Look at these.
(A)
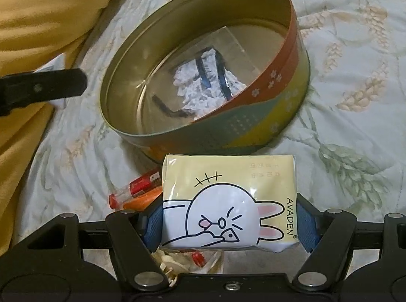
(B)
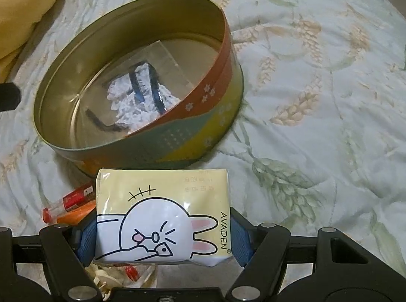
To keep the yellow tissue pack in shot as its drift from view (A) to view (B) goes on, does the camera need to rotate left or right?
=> left
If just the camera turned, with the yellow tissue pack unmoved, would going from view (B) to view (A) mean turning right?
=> no
